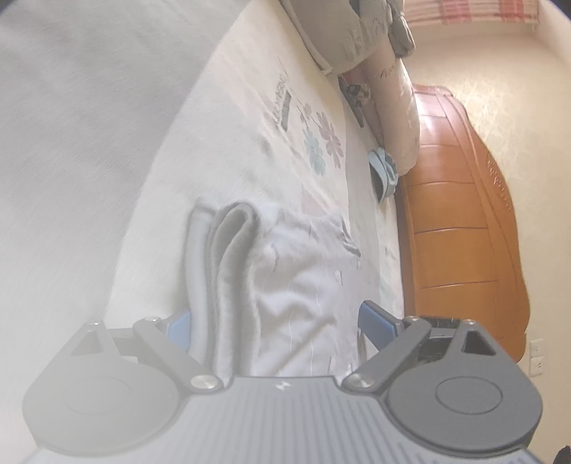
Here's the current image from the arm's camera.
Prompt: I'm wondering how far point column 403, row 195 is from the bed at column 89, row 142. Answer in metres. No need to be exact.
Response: 1.31

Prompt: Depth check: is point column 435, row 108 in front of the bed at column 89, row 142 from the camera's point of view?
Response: No

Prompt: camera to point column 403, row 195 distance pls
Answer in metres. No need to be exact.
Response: 1.19

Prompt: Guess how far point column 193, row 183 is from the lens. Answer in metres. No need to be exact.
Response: 0.15

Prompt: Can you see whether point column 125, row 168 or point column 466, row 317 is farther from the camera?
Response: point column 466, row 317

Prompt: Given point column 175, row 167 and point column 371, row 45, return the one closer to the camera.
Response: point column 175, row 167

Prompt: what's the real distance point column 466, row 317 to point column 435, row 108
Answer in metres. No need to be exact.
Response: 1.30

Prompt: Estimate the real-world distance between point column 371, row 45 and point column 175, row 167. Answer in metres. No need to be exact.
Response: 0.62

